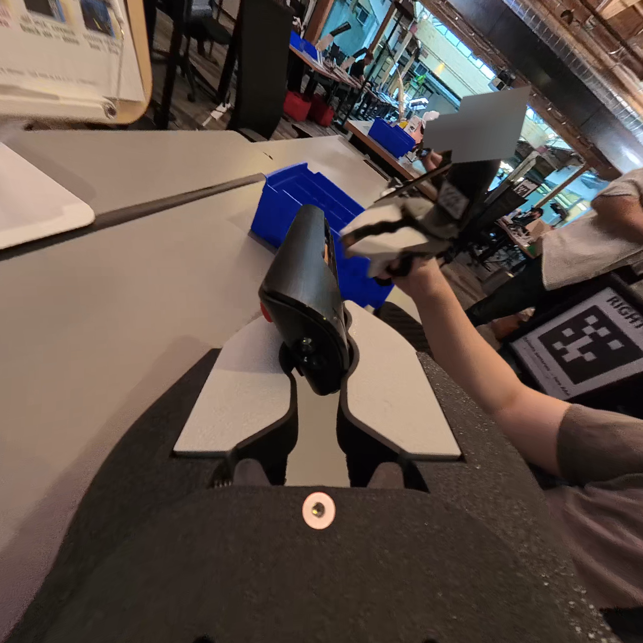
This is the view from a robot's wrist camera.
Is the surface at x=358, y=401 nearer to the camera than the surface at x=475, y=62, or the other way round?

The surface at x=358, y=401.

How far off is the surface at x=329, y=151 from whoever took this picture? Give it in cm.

Around 130.3 centimetres.

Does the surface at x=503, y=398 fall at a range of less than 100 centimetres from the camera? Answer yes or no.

Yes.

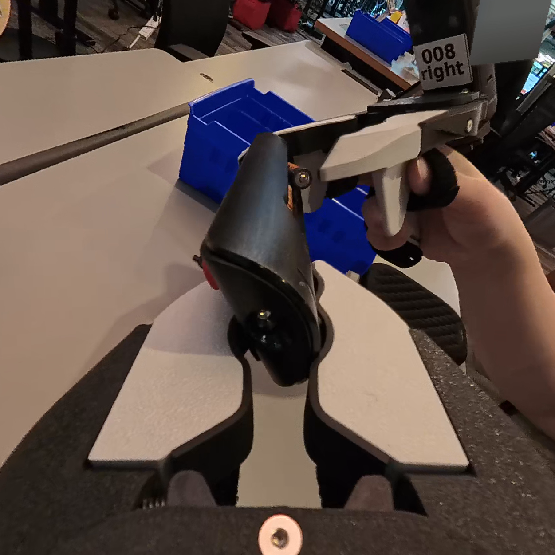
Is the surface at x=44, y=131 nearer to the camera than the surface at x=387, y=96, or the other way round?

The surface at x=44, y=131.

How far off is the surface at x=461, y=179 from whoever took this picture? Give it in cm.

Around 23.8 centimetres.

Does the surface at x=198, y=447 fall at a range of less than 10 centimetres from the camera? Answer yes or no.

Yes.

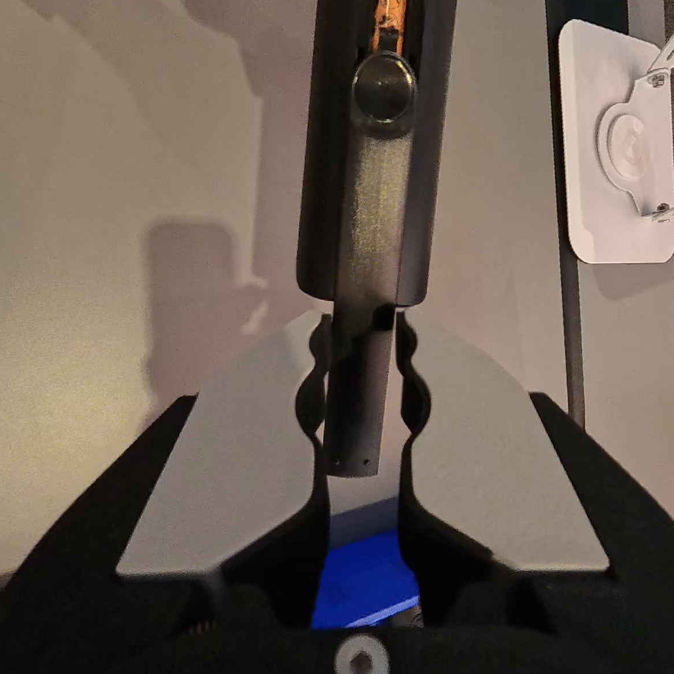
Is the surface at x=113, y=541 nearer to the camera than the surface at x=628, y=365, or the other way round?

The surface at x=113, y=541.

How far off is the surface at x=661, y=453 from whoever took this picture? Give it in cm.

Around 47.4 centimetres.

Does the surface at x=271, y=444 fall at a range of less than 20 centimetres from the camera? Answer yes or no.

Yes.

